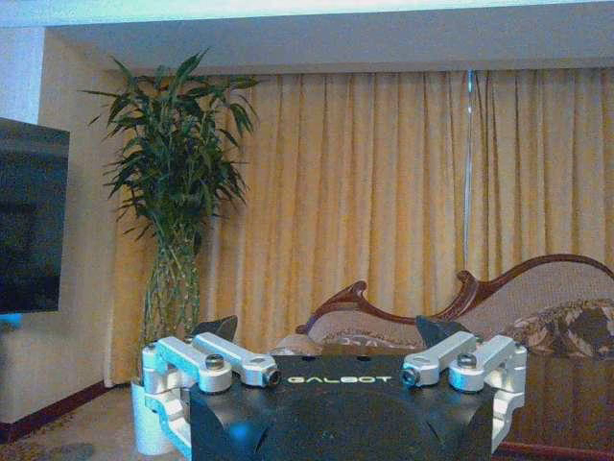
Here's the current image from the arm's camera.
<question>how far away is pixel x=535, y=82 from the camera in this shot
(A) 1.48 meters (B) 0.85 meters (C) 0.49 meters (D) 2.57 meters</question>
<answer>D</answer>
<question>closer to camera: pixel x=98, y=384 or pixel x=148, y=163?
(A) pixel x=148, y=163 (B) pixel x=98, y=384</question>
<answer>A</answer>
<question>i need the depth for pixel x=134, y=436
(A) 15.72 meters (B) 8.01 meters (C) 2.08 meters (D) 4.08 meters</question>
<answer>C</answer>
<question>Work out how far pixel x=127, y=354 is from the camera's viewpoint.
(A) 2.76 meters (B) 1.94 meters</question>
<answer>A</answer>
